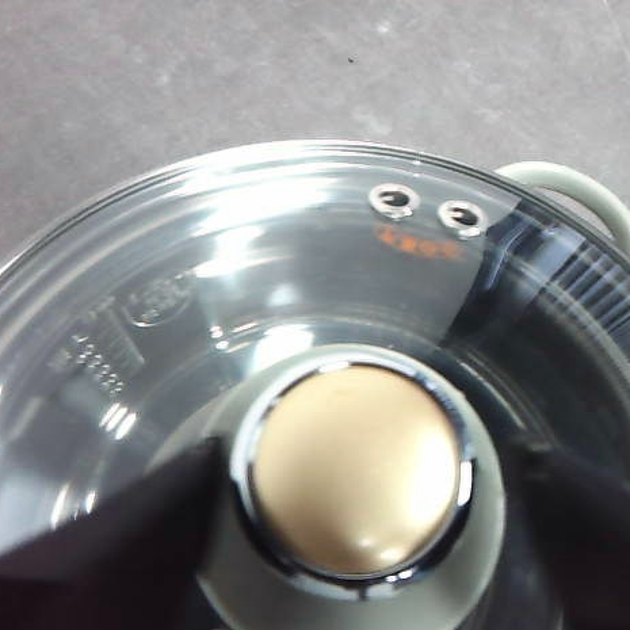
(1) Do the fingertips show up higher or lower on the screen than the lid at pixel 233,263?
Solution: In the picture, the fingertips appear lower than the lid at pixel 233,263.
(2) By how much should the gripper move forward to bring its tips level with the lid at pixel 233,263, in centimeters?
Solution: I'd say 8.3 cm.
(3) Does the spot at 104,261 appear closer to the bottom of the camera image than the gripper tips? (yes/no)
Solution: No.
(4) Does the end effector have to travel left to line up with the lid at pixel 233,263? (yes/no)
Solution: yes
